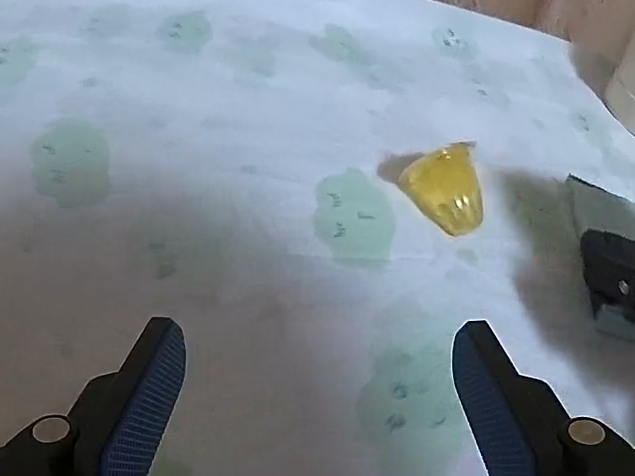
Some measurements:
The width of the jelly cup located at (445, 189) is 3.9cm.
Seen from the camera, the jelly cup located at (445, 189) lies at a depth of 27.4cm.
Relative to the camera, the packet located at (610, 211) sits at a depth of 31.4cm.
